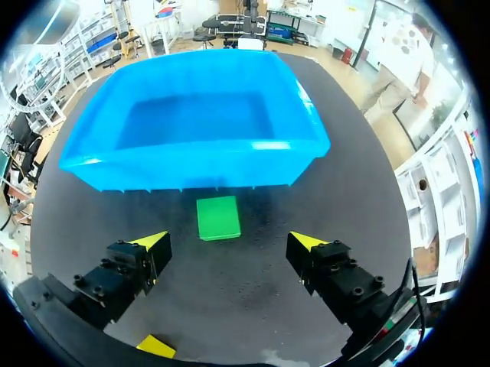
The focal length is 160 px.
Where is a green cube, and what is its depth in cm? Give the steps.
Position in the image: (218, 218)
Edges: (215, 197), (220, 239)
Span in pixels = √((220 - 215)² + (239 - 197)²) = 42 px
Actual span ≈ 3.1 cm
Distance from the camera = focal length · actual span / span in pixels = 160 · 3.1 / 42 = 11.8 cm
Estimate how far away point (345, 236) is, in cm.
13.0
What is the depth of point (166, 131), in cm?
18.2
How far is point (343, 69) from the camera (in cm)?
190.3
